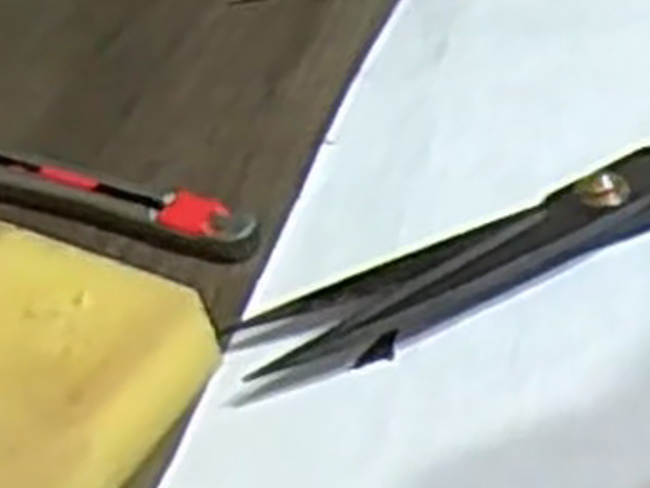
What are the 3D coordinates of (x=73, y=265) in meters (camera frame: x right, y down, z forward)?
(-0.070, 0.006, 0.406)

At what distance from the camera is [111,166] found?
46.2 cm

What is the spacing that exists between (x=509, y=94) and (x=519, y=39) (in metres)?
0.035

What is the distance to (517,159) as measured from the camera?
435mm

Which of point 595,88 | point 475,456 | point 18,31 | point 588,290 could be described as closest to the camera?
point 475,456

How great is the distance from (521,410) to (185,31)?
0.222 meters

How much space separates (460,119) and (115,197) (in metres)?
0.112

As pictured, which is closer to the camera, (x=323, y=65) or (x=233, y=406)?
(x=233, y=406)

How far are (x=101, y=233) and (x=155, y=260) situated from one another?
2.2 centimetres

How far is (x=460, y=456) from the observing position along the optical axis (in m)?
0.364

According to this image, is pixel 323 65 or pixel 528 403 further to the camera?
pixel 323 65

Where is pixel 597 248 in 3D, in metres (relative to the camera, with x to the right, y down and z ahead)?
(0.080, 0.002, 0.409)

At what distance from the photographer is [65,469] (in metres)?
0.361

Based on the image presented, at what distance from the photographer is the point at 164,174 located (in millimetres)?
460

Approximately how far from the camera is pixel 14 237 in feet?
1.376

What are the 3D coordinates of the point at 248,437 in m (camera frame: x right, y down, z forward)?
(-0.020, 0.051, 0.377)

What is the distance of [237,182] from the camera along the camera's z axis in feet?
1.496

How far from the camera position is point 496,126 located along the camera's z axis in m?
0.450

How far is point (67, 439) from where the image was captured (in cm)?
36.4

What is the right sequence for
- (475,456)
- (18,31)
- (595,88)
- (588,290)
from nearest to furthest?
(475,456)
(588,290)
(595,88)
(18,31)

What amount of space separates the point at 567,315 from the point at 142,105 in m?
0.176

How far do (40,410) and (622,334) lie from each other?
0.513 ft

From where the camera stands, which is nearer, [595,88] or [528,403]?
[528,403]
